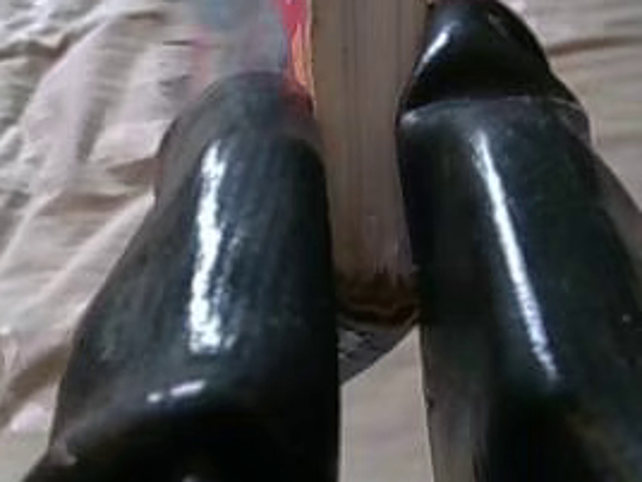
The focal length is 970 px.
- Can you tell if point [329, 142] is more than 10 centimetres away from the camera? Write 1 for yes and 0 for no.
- 0
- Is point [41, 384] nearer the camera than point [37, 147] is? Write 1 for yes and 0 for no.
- 1
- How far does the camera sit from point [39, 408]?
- about 47.0 centimetres
